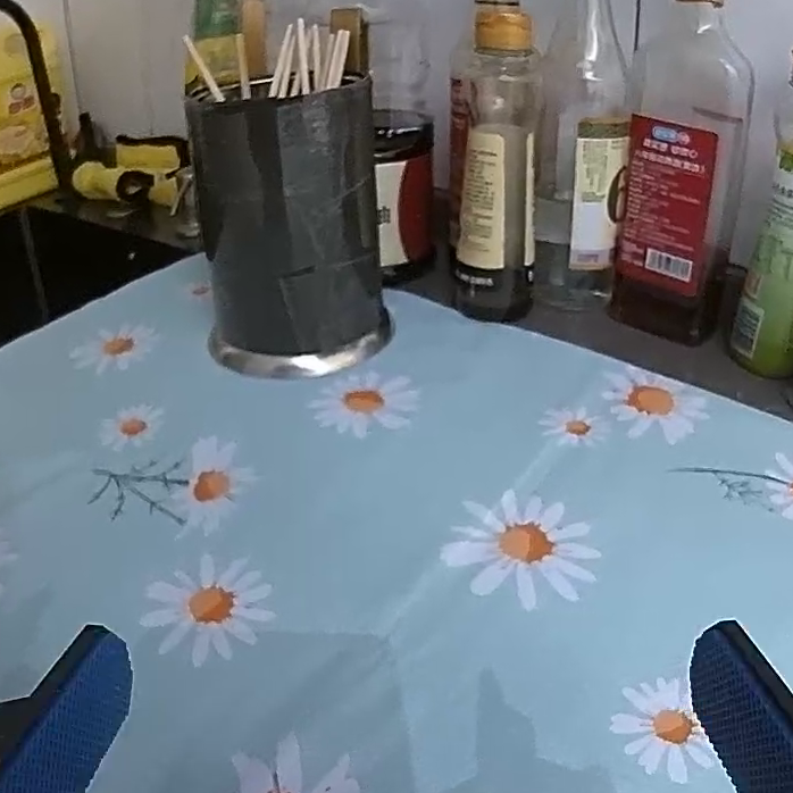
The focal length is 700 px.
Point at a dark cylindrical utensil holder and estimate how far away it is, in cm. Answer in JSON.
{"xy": [289, 238], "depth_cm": 36.3}
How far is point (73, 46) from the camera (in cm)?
79.7
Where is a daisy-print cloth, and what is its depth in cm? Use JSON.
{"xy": [575, 589], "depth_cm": 27.3}
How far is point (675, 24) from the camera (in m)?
0.346
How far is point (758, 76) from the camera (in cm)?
35.9
